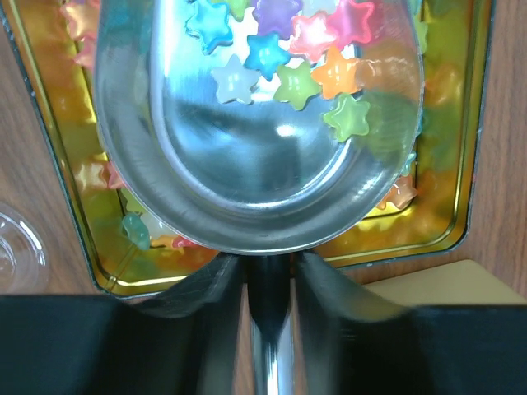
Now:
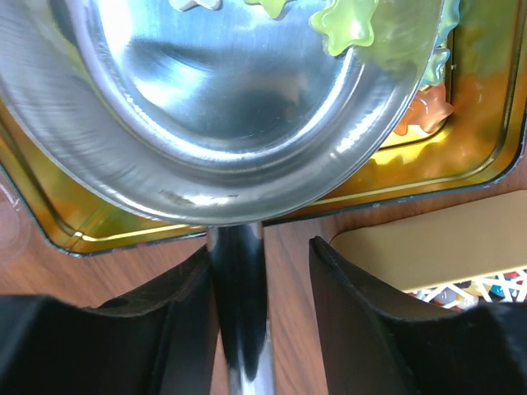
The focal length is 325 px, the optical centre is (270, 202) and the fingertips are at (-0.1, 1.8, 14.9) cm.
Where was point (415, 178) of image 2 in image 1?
[390, 243]
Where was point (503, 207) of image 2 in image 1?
[455, 272]
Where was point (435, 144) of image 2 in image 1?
[404, 217]
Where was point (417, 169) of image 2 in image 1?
[391, 236]
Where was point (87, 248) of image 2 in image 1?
[123, 291]
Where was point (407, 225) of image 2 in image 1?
[383, 285]
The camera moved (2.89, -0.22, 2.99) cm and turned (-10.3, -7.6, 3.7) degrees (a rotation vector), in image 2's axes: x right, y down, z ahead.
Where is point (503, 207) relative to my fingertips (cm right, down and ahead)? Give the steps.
Same point in image 1: (455, 272)
Lens distortion: small
Without the rotation = (455, 272) rotated by (10.3, 7.6, -3.7) degrees = (515, 202)
Disparity in x = 515 - 503 = 12 px
Pixels from centre = 515 - 270 = 245 px
Depth = (focal length * move right - pixels from centre * move ahead) / disparity = (325 * 2.89 - 245 * 2.99) / 12 = (939.25 - 732.55) / 12 = 206.7 / 12 = 17.2 cm
Right of the camera ≈ 12.5 cm
Down from the camera ≈ 0.3 cm
Offset = (right, down, depth) - fingertips = (12.5, 0.3, 17.2) - (-0.1, 1.8, 14.9) = (12.6, -1.5, 2.3) cm
Would the fingertips close on that exact spot? no
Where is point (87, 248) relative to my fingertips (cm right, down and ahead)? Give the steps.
Same point in image 1: (123, 291)
Lens distortion: small
Without the rotation = (123, 291) rotated by (10.3, 7.6, -3.7) degrees = (180, 235)
Disparity in x = 180 - 87 = 93 px
Pixels from centre = 180 - 270 = -90 px
Depth = (focal length * move right - pixels from centre * move ahead) / disparity = (325 * 2.89 - (-90) * 2.99) / 93 = (939.25 - (-269.1)) / 93 = 1208.35 / 93 = 13.0 cm
Right of the camera = (x - centre x) * depth / focal length = (87 - 270) * 13.0 / 325 = -7.3 cm
Down from the camera = (y - centre y) * depth / focal length = (248 - 202) * 13.0 / 325 = 1.8 cm
Offset = (right, down, depth) - fingertips = (-7.3, 1.8, 13.0) - (-0.1, 1.8, 14.9) = (-7.2, 0.0, -1.9) cm
Would the fingertips close on that exact spot? no
